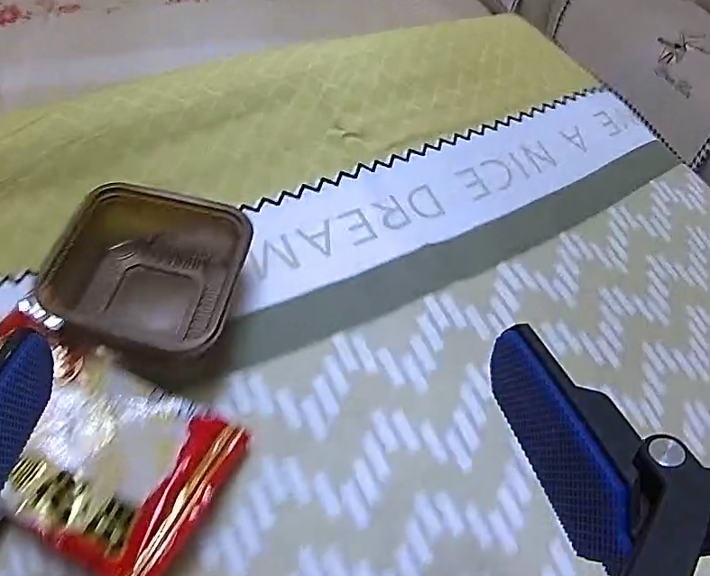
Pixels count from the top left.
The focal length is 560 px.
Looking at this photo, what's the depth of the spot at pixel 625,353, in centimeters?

Roughly 22.0cm.

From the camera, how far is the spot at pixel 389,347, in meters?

The camera is 0.210m from the spot at pixel 389,347.

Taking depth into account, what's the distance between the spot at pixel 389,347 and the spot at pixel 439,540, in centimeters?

Estimated: 7.5cm.

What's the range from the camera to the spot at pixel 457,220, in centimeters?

It's roughly 25.1cm from the lens.

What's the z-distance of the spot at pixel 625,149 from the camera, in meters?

0.293m, roughly.

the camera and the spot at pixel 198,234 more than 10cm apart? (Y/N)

Y

